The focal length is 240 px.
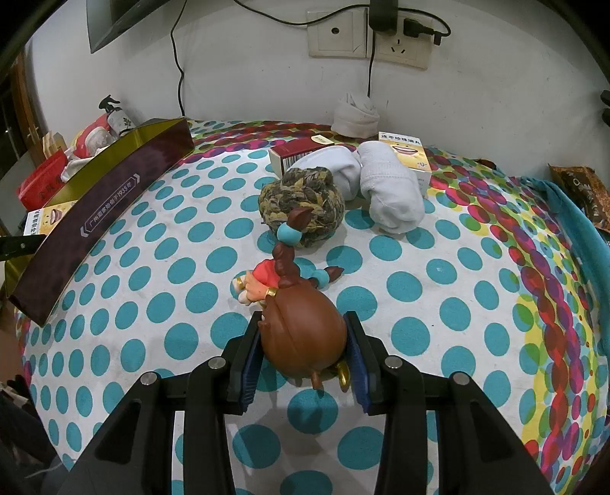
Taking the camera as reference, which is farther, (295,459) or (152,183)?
(152,183)

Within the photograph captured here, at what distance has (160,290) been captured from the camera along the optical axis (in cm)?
14.8

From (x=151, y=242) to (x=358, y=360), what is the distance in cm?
19.6

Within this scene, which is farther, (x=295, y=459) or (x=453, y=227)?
(x=453, y=227)

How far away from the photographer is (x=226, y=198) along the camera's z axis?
0.211 m

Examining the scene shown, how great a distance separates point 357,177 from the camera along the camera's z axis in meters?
0.169

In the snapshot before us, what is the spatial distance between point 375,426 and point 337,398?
0.99 inches

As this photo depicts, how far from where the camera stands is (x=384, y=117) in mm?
288

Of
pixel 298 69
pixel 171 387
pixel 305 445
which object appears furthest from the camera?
pixel 298 69

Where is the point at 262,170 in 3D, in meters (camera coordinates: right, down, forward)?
(-0.046, -0.096, 0.241)

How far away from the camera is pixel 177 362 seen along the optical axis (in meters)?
0.114

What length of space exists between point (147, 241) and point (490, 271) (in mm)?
296

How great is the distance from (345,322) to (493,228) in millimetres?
188

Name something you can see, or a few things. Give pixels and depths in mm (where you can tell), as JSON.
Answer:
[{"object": "rolled white sock", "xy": [355, 114], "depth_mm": 255}, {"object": "red-and-white carton", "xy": [297, 152], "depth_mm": 207}, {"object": "dried tea ball", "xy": [300, 201]}, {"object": "doll figurine", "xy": [300, 331], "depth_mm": 87}]

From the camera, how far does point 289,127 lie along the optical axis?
324 mm

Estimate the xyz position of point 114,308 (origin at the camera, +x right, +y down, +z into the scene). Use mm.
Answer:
(-149, 40, 137)

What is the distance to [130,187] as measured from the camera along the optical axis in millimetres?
216

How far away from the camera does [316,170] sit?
0.141m
